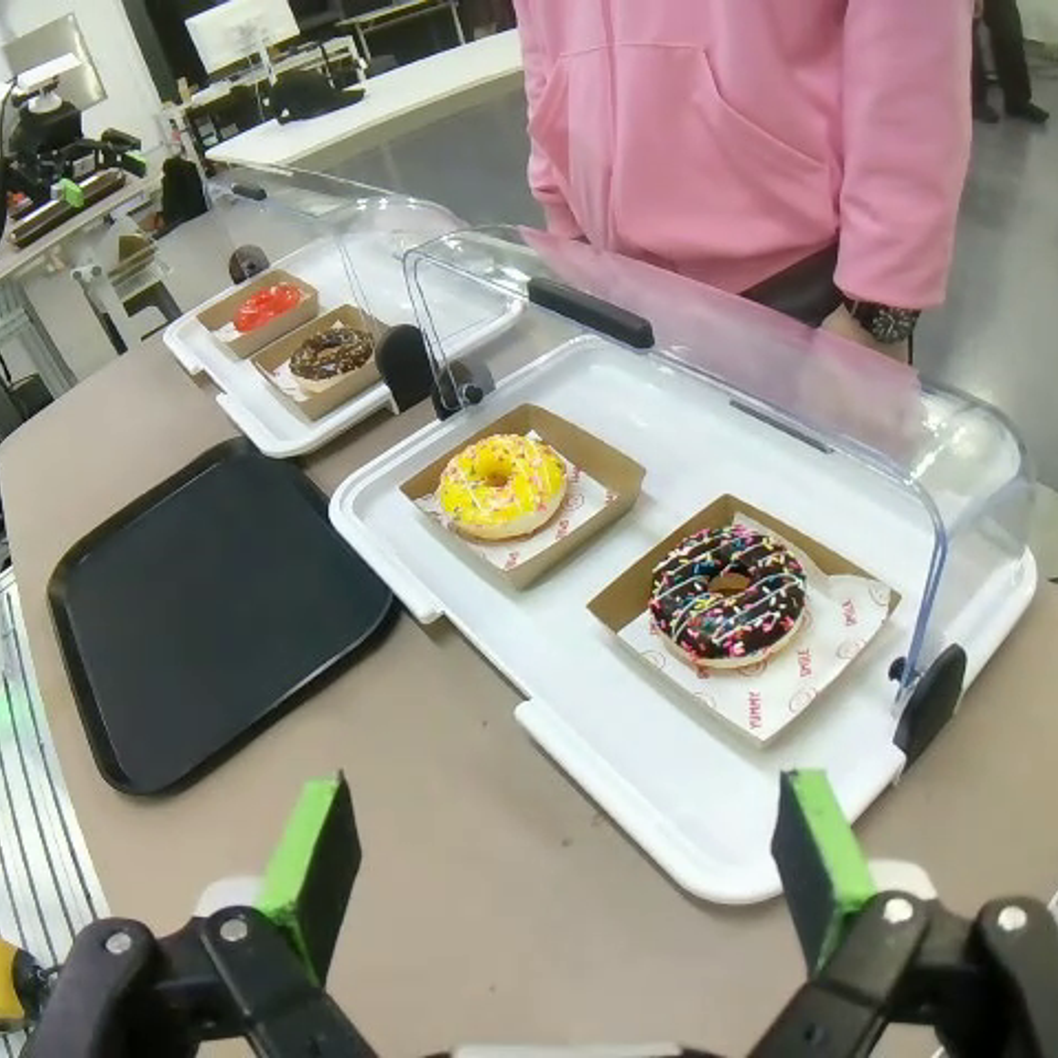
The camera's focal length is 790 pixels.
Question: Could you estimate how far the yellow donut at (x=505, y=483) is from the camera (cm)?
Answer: 57.4

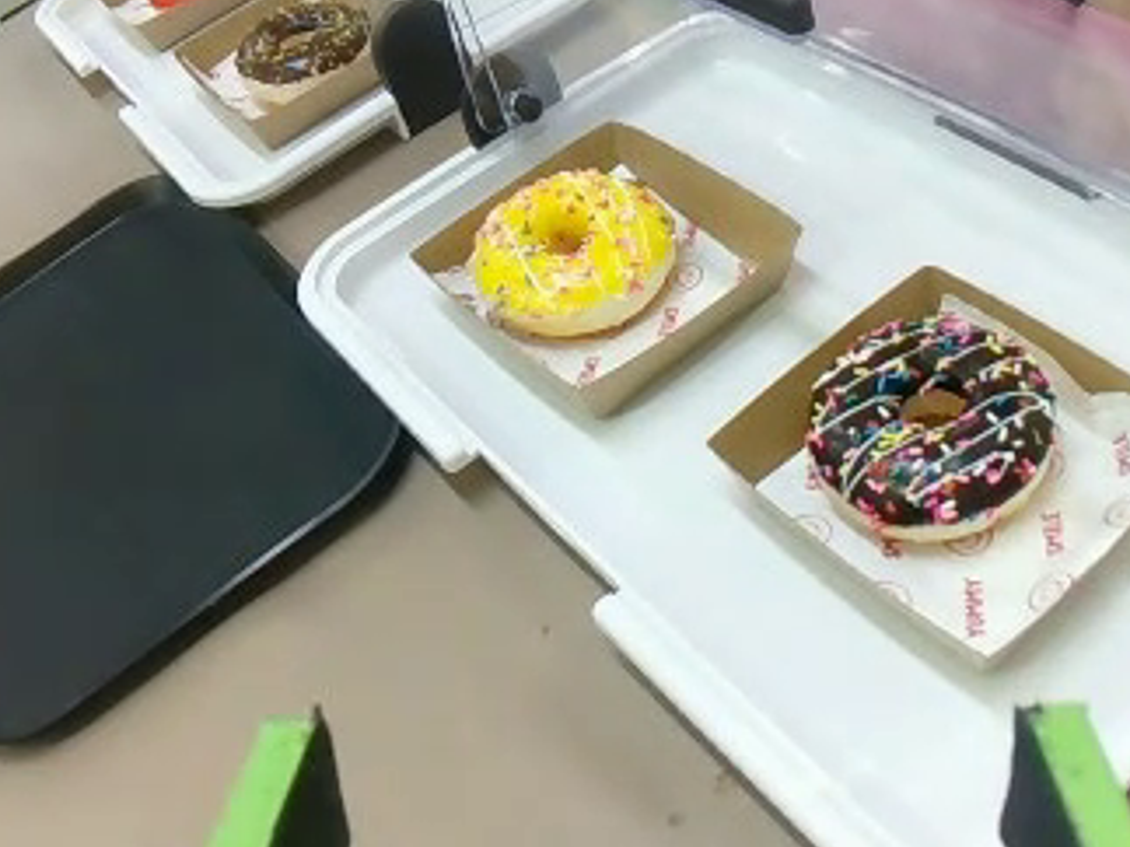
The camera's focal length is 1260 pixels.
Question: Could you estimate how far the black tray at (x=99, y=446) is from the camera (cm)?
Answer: 60.1

